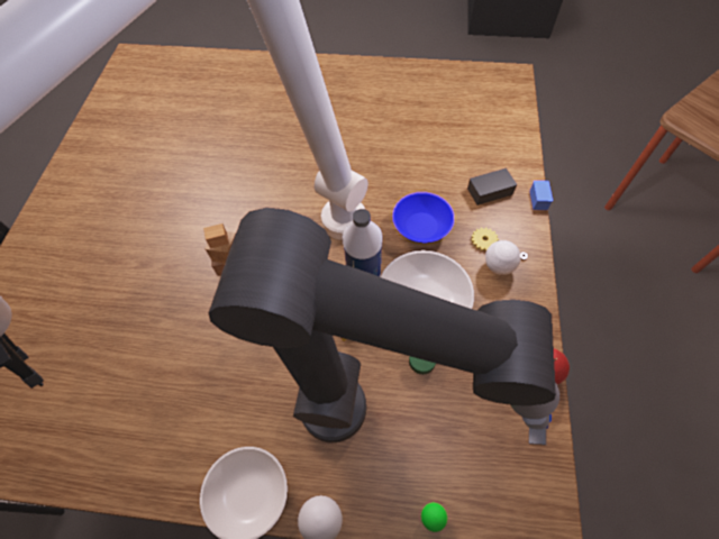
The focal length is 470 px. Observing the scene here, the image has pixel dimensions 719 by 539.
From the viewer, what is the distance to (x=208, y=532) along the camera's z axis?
4.445ft

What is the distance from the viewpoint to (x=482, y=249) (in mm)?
965

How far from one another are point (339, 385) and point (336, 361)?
0.234 feet

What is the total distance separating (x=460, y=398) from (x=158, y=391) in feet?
1.755

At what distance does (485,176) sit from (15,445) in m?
1.022

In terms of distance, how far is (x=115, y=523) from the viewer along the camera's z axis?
54.03 inches

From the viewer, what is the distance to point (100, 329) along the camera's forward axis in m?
0.904

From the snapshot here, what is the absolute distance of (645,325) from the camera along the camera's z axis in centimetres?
163.8

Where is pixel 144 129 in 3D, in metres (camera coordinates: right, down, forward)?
(-0.537, -0.349, 1.173)

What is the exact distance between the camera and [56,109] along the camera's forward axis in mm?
2266

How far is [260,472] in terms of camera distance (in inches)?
30.15

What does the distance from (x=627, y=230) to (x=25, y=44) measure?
6.495 feet

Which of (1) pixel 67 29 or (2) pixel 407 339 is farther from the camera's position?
(2) pixel 407 339

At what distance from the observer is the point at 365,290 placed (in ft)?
1.393

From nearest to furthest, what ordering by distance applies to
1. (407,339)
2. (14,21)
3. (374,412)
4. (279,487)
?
(14,21)
(407,339)
(279,487)
(374,412)

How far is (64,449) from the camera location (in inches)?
31.31

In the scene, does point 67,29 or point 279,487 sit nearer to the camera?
point 67,29

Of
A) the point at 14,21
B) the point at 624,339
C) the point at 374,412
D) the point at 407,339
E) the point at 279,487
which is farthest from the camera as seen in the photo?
the point at 624,339

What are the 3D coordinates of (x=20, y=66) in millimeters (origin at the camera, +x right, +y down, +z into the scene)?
(-230, -137, 319)

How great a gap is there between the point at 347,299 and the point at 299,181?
2.337ft

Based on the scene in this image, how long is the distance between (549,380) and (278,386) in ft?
1.637

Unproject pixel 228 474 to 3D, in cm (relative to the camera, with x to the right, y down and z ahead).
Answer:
(-21.2, 33.2, 76.0)
